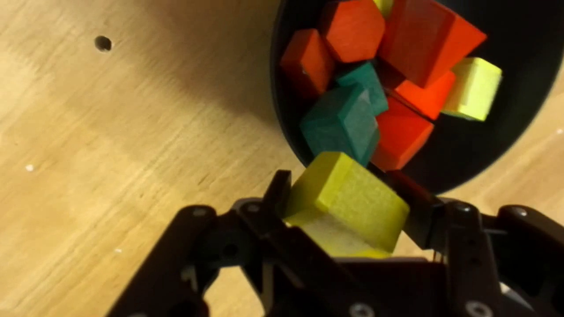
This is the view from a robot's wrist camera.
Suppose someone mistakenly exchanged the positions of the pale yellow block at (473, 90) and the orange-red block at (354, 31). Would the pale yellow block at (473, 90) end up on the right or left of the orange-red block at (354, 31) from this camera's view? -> left
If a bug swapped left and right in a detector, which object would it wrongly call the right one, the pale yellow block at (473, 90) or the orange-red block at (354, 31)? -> the orange-red block
